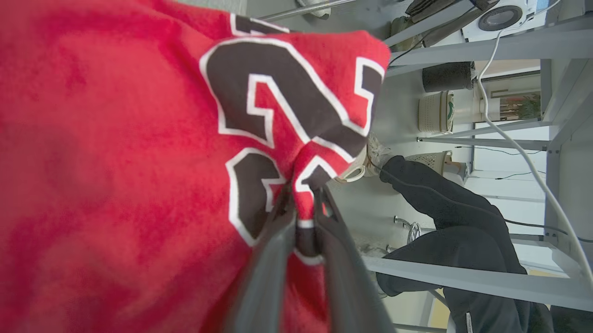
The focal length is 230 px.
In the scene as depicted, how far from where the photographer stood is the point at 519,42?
435mm

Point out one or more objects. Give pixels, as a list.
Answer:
- garment (115,161)
